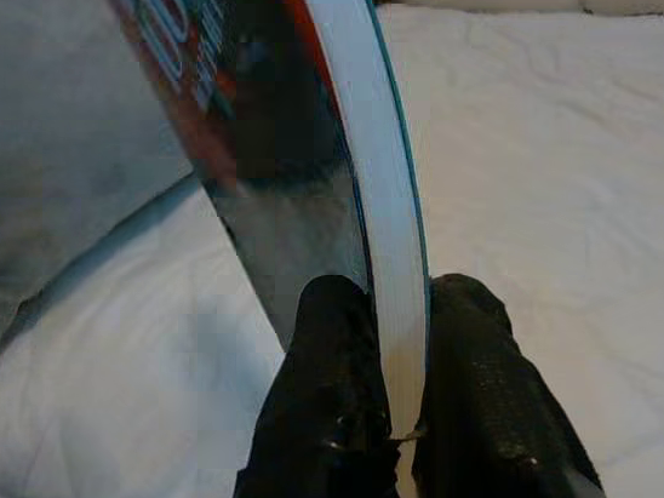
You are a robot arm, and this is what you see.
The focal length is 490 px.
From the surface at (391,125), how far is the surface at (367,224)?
1.4 centimetres
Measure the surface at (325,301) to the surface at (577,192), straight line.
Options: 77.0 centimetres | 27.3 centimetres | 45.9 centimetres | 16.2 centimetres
45.9 centimetres
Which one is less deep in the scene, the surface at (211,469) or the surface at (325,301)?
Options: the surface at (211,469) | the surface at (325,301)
the surface at (325,301)
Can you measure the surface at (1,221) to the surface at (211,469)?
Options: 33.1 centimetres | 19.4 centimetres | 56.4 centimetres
19.4 centimetres
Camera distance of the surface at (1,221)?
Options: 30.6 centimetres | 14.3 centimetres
30.6 centimetres
